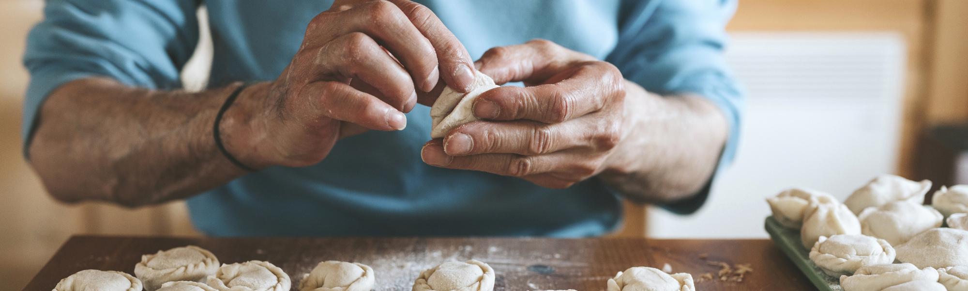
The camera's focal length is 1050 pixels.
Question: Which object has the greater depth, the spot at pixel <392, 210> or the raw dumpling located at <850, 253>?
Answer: spot at pixel <392, 210>

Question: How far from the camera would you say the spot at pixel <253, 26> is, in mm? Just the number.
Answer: 912

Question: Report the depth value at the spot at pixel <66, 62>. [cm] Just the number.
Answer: 90.0

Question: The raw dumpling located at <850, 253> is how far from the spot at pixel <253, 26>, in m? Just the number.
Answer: 0.523

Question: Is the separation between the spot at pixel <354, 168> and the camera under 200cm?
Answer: yes

